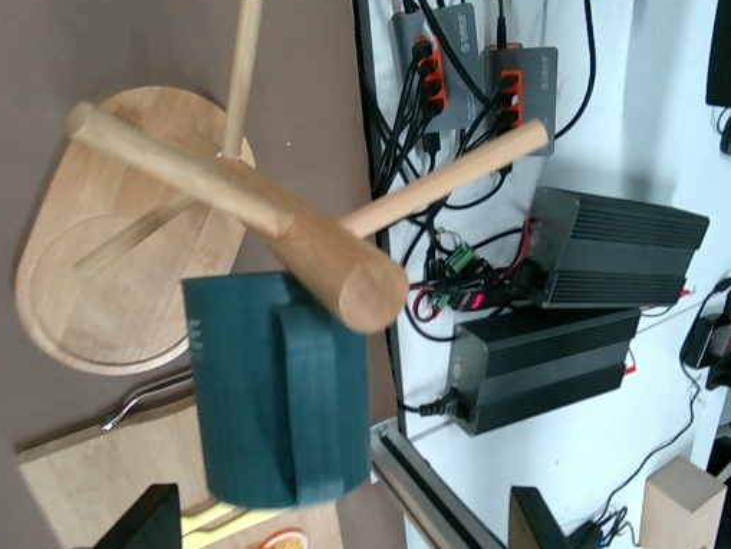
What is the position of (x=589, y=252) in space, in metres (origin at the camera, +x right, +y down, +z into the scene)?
(0.237, -0.023, 0.584)

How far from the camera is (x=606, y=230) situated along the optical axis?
58.4cm

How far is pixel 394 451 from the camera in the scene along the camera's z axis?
0.574 meters

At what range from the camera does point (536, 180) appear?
59.1 cm

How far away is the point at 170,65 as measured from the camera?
0.384 meters

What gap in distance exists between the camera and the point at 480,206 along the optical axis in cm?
56.6

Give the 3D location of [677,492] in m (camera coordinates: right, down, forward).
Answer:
(0.556, 0.387, 0.950)

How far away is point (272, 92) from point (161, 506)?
1.137ft

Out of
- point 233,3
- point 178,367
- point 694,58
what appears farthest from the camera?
point 694,58

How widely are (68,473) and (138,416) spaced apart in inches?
2.61

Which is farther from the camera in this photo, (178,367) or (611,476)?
(611,476)

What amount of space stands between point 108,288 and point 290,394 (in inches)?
10.55

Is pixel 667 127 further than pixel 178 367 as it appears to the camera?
Yes

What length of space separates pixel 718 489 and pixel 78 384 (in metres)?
1.027

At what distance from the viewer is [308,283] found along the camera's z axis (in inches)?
7.17

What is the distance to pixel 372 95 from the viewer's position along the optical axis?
46.8 cm

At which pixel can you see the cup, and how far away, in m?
[275, 388], 0.209 m

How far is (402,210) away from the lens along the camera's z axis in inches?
7.78
